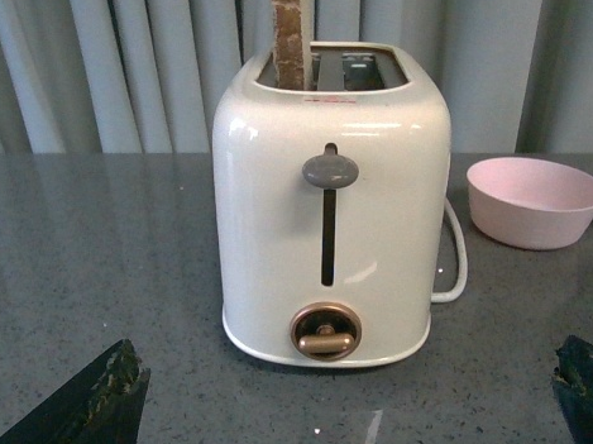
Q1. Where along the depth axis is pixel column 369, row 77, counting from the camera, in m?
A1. 0.333

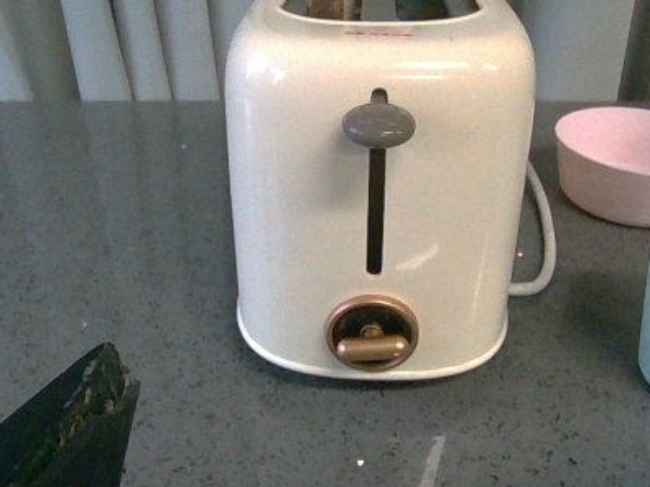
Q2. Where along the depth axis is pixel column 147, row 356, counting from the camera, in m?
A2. 0.330

